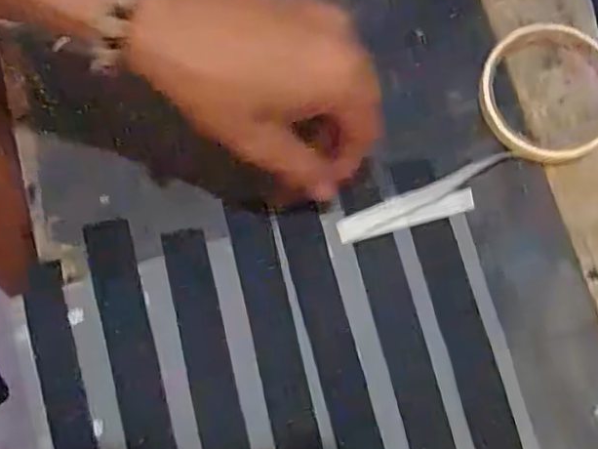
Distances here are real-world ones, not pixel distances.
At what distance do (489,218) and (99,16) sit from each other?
0.775ft

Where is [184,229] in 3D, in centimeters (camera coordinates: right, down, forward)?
(-6.5, 0.4, 35.8)

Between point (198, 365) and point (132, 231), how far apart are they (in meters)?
0.09

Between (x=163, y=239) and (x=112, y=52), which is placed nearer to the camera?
(x=112, y=52)

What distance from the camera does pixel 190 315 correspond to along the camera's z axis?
1.172 ft

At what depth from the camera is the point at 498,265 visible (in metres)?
0.35

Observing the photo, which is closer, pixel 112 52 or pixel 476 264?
pixel 112 52

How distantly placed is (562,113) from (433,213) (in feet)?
0.36

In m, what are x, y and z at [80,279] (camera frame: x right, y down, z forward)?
(-0.121, 0.032, 0.351)

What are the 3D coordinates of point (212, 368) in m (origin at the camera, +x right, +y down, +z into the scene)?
(-0.049, 0.086, 0.357)

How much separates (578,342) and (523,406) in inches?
1.99

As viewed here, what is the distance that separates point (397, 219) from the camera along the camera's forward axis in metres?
0.35

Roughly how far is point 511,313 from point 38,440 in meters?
0.60

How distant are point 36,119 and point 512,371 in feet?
1.02

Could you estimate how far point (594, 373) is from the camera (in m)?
0.33

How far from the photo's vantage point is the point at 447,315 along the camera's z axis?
35.1 cm

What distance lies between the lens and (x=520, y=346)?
341 mm

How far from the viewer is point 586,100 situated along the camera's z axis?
360mm

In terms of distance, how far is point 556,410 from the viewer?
0.33 meters

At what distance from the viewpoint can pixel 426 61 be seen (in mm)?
369
